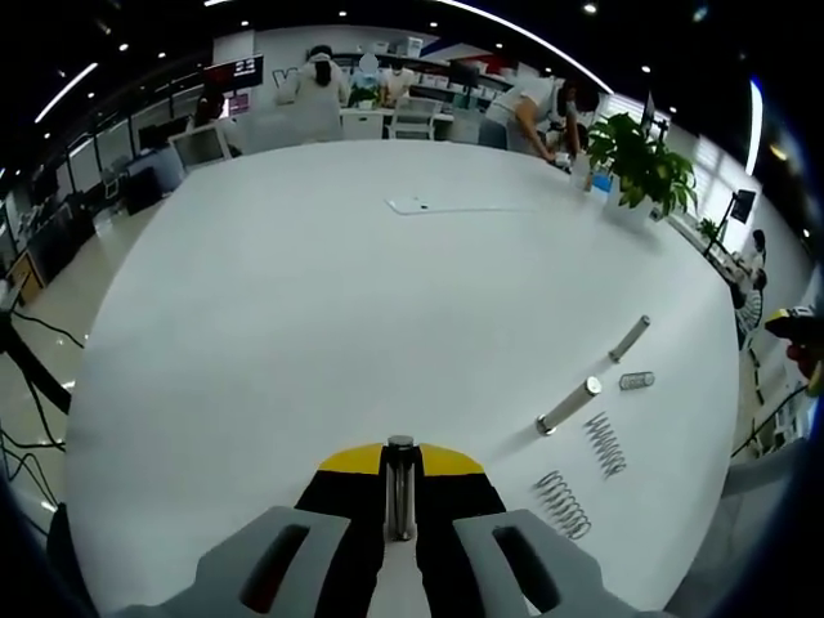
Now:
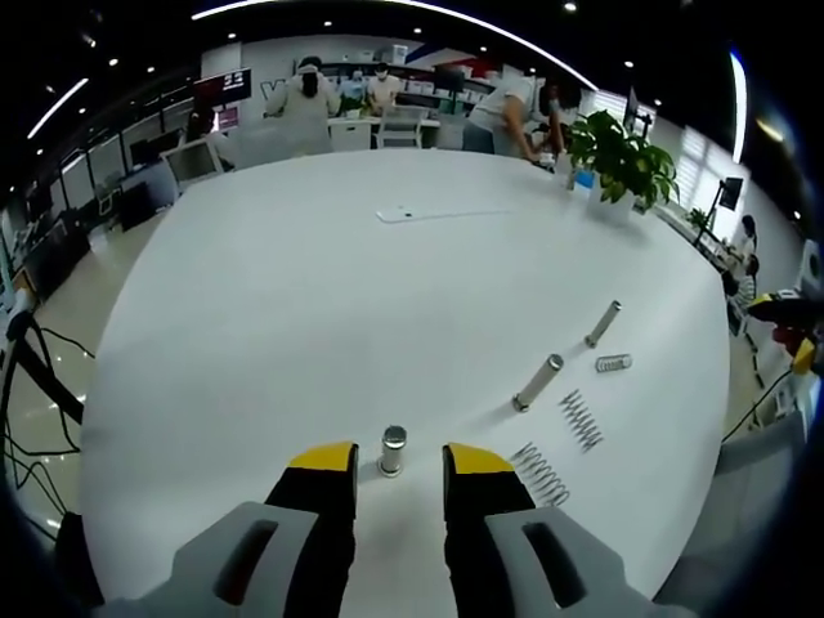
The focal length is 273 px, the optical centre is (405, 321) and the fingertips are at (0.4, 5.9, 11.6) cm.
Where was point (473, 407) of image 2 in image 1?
[493, 429]
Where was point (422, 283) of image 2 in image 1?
[439, 284]
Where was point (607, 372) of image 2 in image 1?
[630, 390]
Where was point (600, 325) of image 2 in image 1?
[626, 340]
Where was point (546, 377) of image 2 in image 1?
[579, 402]
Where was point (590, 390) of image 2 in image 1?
[614, 411]
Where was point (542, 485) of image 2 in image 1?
[563, 516]
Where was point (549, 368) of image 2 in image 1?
[584, 392]
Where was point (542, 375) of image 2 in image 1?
[575, 398]
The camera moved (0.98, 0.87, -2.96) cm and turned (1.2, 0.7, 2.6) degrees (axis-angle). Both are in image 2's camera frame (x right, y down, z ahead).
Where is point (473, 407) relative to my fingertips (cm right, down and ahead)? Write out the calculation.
In image 1: (493, 429)
Lens distortion: too large to triangulate
Depth by eye ≈ 19.5 cm
Right of the camera ≈ 5.2 cm
Down from the camera ≈ 6.5 cm
Offset = (right, down, depth) - fingertips = (5.2, 6.5, 19.5) - (0.4, 5.9, 11.6) = (4.8, 0.6, 7.9) cm
Between the fingers? no
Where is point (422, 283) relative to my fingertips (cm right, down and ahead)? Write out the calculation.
In image 1: (439, 284)
Lens distortion: small
Corrected for the turn = (439, 284) rotated by (-1.2, -0.7, -2.6) degrees = (434, 288)
Parallax in x = 434 - 422 = 12 px
Pixels from centre = 434 - 405 = 29 px
Depth = (focal length × move right - pixels from centre × move ahead) / parallax = (273 × 0.98 - 29 × (-2.96)) / 12 = (267.54 - (-85.84)) / 12 = 353.38 / 12 = 29.4 cm
Right of the camera = (x - centre x) × depth / focal length = (422 - 405) × 29.4 / 273 = 1.8 cm
Down from the camera = (y - centre y) × depth / focal length = (283 - 321) × 29.4 / 273 = -4.1 cm
Offset = (right, down, depth) - fingertips = (1.8, -4.1, 29.4) - (0.4, 5.9, 11.6) = (1.4, -10.0, 17.8) cm
Between the fingers? no
